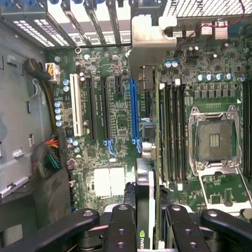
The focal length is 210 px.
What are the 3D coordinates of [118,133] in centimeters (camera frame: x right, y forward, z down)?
(-1.0, 30.3, 1.1)

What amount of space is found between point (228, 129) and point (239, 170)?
0.062m

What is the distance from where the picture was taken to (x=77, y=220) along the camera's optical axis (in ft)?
0.305

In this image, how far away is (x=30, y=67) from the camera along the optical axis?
0.777ft

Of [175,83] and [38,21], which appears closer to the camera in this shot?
[38,21]

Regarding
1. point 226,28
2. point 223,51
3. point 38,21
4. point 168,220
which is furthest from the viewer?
point 223,51

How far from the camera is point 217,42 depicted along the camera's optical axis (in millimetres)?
278

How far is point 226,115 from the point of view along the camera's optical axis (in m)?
0.293

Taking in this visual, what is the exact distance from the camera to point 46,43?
10.71 inches

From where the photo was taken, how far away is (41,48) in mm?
284

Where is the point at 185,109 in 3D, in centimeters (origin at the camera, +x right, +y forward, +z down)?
(8.7, 29.8, -2.4)

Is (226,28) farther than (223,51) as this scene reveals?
No

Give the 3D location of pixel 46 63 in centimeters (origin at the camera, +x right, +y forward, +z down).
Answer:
(-10.4, 27.6, -8.2)

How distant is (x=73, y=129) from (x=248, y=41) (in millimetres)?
283

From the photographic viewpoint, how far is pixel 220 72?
0.960ft

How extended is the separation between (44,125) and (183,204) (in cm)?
23.3

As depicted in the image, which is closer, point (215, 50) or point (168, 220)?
point (168, 220)

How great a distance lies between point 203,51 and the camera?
29.1 centimetres

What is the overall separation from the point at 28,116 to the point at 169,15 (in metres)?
0.207

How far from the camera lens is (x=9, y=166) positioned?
20.2cm

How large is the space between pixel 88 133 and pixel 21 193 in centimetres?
13.0

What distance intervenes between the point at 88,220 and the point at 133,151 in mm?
213

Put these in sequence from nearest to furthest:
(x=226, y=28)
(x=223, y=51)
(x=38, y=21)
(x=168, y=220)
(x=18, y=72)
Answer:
(x=168, y=220), (x=38, y=21), (x=18, y=72), (x=226, y=28), (x=223, y=51)
